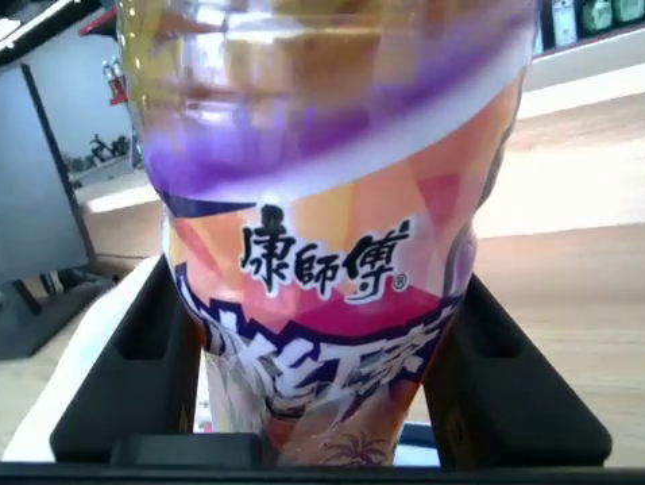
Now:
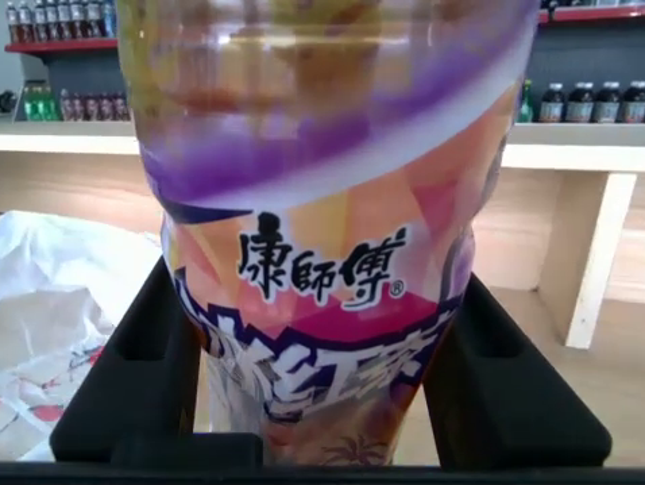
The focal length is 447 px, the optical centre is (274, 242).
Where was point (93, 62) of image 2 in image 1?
hidden
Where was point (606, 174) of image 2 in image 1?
out of view
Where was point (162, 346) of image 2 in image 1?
on the gripper
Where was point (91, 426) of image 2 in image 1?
on the gripper
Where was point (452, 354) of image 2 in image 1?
on the gripper
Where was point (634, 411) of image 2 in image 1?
out of view
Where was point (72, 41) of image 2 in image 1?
hidden
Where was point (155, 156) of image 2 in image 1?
on the gripper
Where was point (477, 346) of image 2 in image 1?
on the gripper
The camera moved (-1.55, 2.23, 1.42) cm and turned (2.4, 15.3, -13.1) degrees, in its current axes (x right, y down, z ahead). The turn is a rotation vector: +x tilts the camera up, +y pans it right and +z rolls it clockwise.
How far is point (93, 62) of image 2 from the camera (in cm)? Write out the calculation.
Same point in image 1: hidden, so can't triangulate
Depth ≈ 211.2 cm
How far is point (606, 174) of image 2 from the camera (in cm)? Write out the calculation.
Same point in image 1: out of view, so can't triangulate
Depth ≈ 34.5 cm
